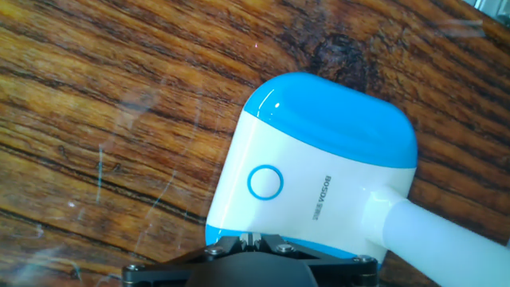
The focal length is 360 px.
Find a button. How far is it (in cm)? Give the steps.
Position in the image: (264, 178)
Endpoints: (248, 182), (283, 182)
Span in the image = 283 - 248 = 35 px
True span ≈ 2.5 cm
Distance = focal length * true span / span in the image = 360 * 2.5 / 35 = 25.7 cm
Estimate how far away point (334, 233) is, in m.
0.273
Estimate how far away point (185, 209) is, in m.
0.278
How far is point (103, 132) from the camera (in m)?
0.257
